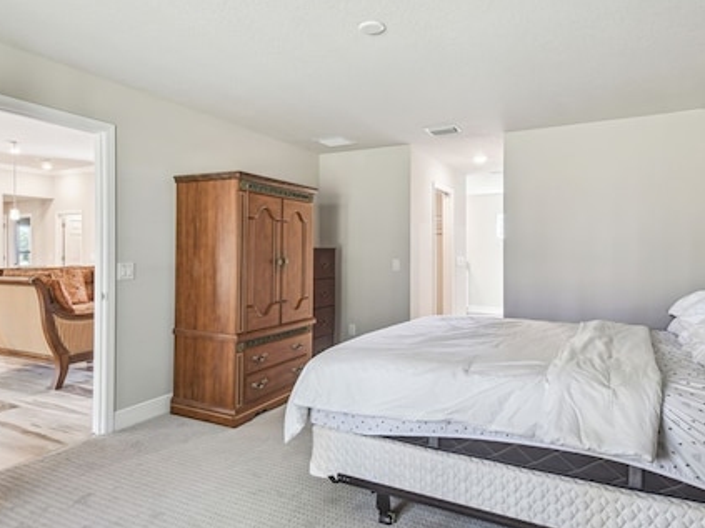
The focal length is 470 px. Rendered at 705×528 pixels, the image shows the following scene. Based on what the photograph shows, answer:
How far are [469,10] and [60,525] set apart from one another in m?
3.09

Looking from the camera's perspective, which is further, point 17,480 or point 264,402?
point 264,402

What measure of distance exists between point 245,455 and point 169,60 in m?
2.50

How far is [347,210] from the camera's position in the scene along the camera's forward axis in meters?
5.53

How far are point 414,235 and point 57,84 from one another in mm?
3520

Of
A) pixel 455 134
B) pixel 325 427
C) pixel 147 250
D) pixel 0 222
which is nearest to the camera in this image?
pixel 325 427

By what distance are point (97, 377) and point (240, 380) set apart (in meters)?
0.97

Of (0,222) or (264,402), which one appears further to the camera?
(0,222)

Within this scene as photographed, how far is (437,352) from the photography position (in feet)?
7.47

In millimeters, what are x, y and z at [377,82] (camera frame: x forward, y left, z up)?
(3207, -176, 1257)

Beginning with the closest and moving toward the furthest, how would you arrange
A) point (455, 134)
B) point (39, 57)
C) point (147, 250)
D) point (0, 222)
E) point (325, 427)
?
point (325, 427)
point (39, 57)
point (147, 250)
point (455, 134)
point (0, 222)

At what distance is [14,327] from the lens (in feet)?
15.3

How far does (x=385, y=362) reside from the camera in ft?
7.07

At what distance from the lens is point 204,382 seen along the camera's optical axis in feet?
11.7

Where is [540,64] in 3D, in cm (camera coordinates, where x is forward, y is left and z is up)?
(285, -117, 124)

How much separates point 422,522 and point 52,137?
610cm

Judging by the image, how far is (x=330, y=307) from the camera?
17.8 feet

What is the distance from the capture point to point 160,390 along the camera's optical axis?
3699 millimetres

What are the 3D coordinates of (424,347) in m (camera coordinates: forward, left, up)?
(2.42, -0.37, -0.43)

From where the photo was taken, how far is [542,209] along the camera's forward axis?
173 inches

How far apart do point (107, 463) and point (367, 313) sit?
10.2 ft

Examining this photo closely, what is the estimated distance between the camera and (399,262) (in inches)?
207

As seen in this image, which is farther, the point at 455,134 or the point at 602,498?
the point at 455,134
